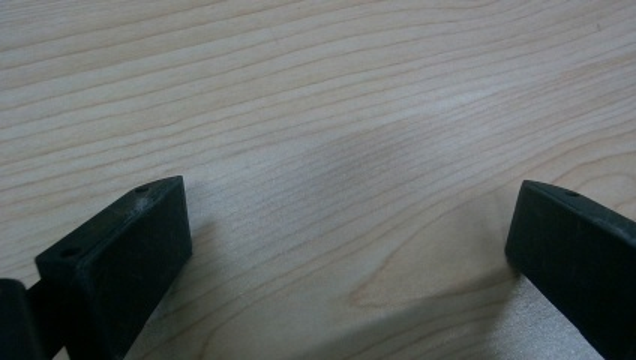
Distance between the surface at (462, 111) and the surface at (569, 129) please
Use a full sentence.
The surface at (462, 111) and the surface at (569, 129) are 3.9 cm apart.
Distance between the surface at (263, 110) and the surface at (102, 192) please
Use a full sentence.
The surface at (263, 110) and the surface at (102, 192) are 6.1 cm apart.
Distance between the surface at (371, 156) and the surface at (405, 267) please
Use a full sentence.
The surface at (371, 156) and the surface at (405, 267) are 3.9 cm apart.
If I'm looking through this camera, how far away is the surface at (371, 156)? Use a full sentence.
Seen from the camera, the surface at (371, 156) lies at a depth of 11.5 cm.
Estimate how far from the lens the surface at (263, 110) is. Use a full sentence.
The camera sees the surface at (263, 110) at a depth of 12.2 cm.
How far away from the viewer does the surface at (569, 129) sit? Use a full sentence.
Along the camera's viewing axis, the surface at (569, 129) is 12.0 cm out.
